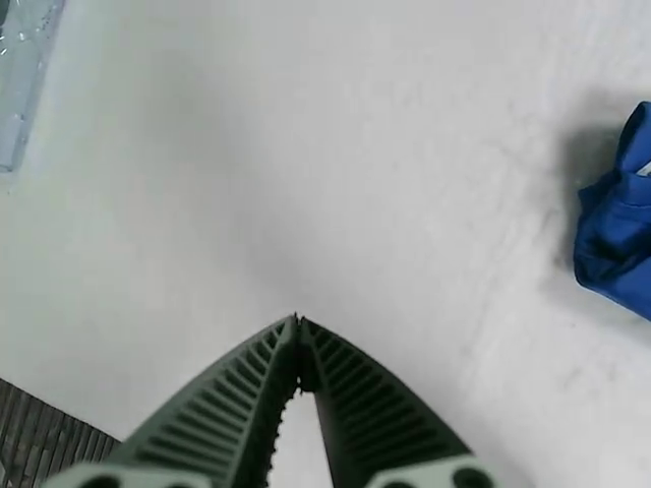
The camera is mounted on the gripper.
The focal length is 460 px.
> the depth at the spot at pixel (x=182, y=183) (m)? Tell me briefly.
About 0.314 m from the camera.
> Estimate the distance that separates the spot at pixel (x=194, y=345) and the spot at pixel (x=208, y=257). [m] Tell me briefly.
The distance is about 0.061 m.
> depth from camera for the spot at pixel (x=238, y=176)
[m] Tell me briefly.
0.304 m, roughly.
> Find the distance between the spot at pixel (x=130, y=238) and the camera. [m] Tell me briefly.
0.324 m or so.
